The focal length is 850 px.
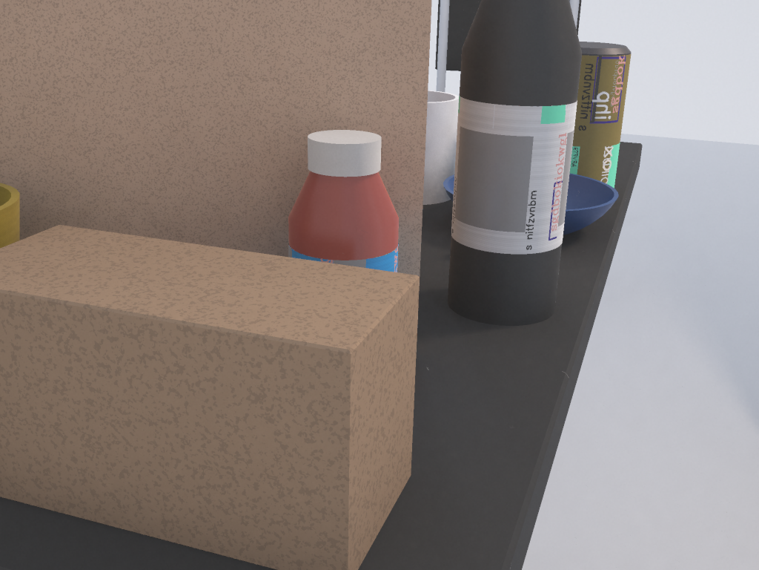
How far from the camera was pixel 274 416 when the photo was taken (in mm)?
244

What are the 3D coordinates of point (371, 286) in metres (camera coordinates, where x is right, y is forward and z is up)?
(-0.003, 0.274, 0.000)

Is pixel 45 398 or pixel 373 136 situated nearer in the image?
pixel 45 398

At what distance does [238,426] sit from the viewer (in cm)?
24.9

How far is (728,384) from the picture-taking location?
192.3cm

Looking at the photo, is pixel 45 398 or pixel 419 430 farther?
pixel 419 430

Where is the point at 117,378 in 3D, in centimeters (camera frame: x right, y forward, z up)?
(-8.0, 25.9, -2.8)

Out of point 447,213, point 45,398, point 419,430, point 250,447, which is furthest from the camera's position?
point 447,213

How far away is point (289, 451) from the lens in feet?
0.808

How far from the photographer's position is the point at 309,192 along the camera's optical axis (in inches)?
13.46

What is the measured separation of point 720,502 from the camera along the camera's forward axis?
4.897ft

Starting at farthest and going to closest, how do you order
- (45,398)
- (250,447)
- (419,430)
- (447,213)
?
(447,213) → (419,430) → (45,398) → (250,447)

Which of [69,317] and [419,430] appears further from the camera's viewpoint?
[419,430]

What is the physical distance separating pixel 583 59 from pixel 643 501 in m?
1.067

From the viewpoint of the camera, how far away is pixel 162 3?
342mm

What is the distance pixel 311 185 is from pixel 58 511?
153mm

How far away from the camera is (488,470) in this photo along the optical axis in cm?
31.9

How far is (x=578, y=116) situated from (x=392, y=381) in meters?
0.433

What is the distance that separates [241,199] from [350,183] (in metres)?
0.063

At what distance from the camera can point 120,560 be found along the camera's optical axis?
26.6cm

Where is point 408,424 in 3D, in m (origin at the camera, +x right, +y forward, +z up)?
(0.010, 0.299, -0.049)

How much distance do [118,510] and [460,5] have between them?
2.459 metres

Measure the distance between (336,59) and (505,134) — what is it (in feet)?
0.323
